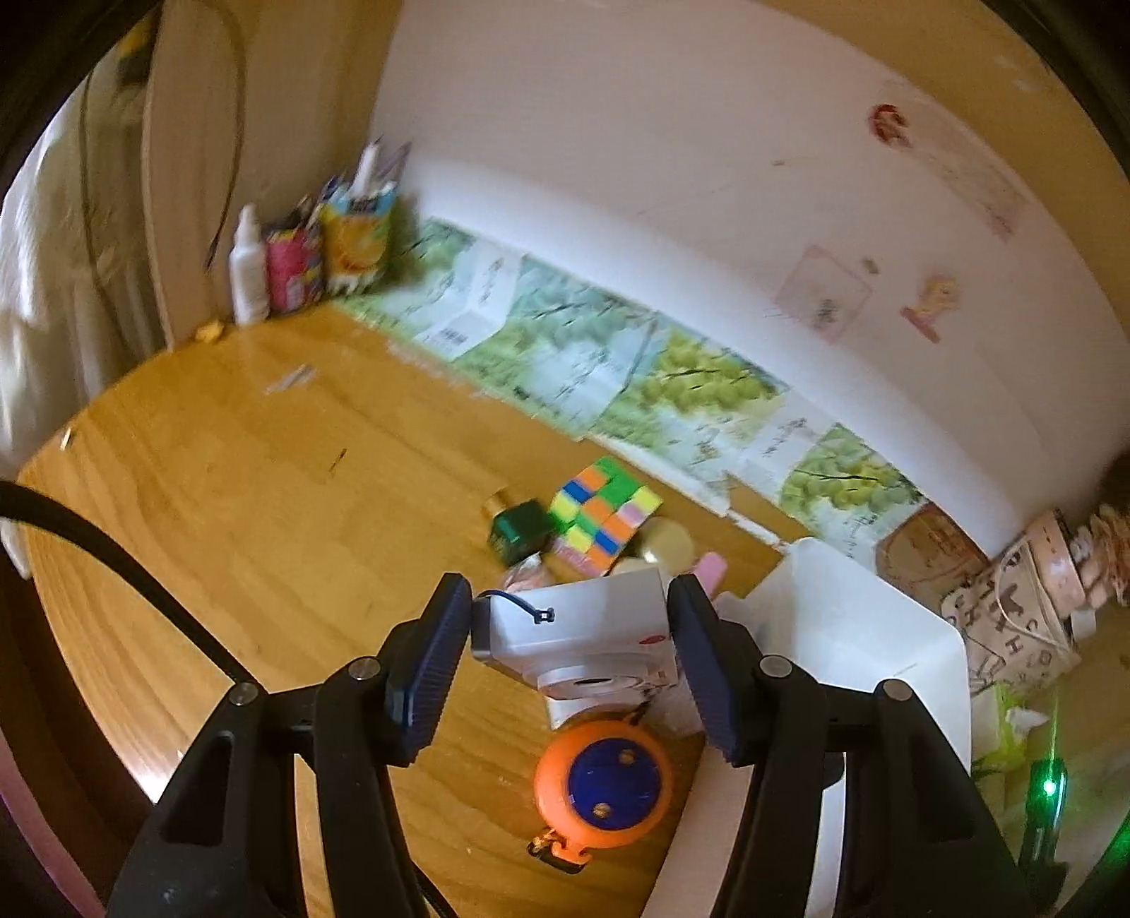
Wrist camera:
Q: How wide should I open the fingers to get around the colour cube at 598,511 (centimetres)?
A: 5.6 centimetres
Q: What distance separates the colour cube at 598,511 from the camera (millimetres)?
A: 283 millimetres
